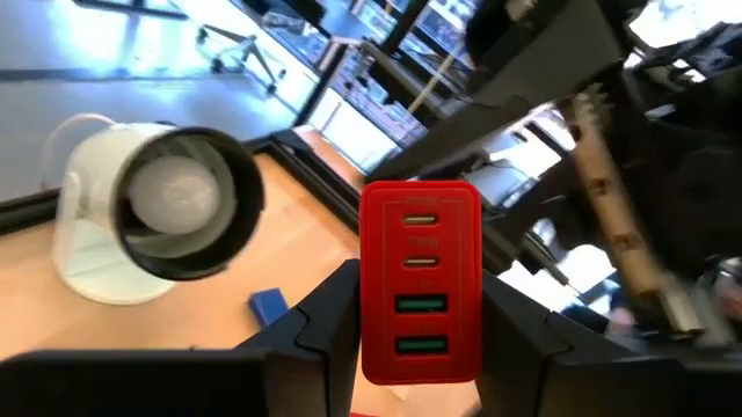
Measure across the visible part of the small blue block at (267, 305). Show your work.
True size ≈ 3.6 cm
Opposite edges: (253, 313), (283, 298)
Apparent size = sqrt((283 - 253)^2 + (313 - 298)^2) = 34 px
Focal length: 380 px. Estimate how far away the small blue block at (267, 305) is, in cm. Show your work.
Depth = focal length * true size / apparent size = 380 * 3.6 / 34 = 40.2 cm
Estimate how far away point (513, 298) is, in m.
0.080
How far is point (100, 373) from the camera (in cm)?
3.6
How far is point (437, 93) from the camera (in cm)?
100.3
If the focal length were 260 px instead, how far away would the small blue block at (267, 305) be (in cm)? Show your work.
Depth = focal length * true size / apparent size = 260 * 3.6 / 34 = 27.5 cm
